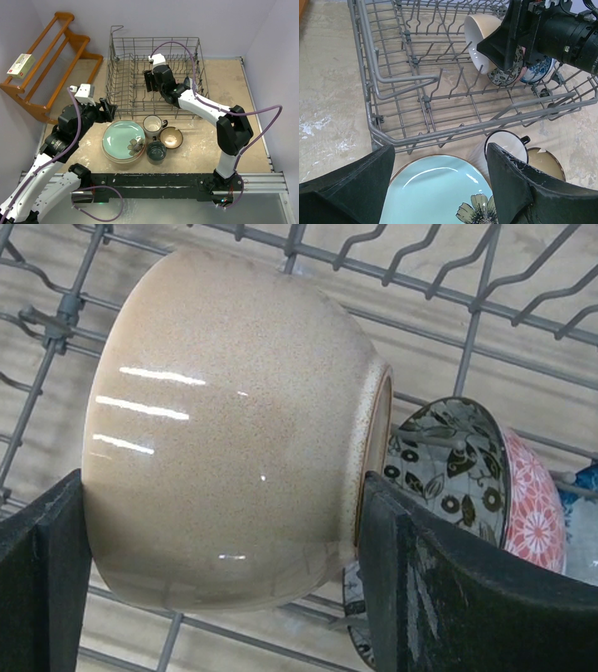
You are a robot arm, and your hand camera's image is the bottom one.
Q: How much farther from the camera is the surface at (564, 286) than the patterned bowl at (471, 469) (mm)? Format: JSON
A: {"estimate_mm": 87}
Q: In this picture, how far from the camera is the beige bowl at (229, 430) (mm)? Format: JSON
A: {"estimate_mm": 124}
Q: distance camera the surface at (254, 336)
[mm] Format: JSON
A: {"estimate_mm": 131}
